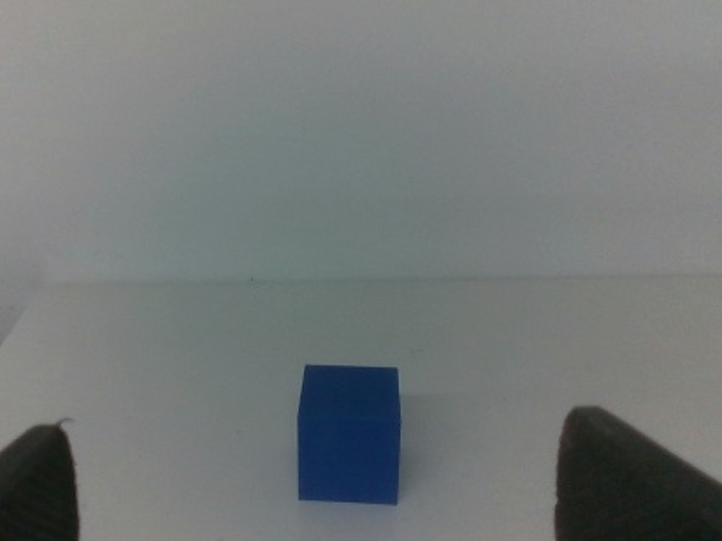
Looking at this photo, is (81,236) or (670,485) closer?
(670,485)

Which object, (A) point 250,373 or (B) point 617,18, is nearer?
(A) point 250,373

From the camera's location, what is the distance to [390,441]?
38.7 cm

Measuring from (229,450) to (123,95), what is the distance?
0.284m

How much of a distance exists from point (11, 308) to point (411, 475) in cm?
38.7

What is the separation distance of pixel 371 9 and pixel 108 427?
0.335 m

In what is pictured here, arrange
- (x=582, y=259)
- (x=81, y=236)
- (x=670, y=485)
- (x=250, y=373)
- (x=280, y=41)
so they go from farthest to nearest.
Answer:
(x=582, y=259)
(x=81, y=236)
(x=280, y=41)
(x=250, y=373)
(x=670, y=485)

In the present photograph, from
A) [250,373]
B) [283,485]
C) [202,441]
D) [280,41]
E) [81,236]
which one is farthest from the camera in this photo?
[81,236]

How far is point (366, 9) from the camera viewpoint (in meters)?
0.564

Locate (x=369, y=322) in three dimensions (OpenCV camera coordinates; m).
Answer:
(0.006, 0.038, 0.586)

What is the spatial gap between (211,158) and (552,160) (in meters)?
0.259

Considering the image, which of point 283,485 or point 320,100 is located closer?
point 283,485

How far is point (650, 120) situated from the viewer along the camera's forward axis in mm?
614

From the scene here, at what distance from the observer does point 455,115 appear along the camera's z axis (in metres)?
0.600

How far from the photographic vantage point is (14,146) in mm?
584

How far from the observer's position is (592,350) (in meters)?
0.557

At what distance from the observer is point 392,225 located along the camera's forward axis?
632mm

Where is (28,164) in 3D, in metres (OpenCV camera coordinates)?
(-0.253, -0.081, 0.590)

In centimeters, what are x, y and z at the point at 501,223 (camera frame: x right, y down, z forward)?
(11.0, -3.7, 63.9)

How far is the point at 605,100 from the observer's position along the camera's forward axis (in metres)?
0.605

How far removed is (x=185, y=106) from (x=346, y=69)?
122mm

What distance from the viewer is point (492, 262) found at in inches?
25.64

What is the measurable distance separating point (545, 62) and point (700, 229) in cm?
18.8
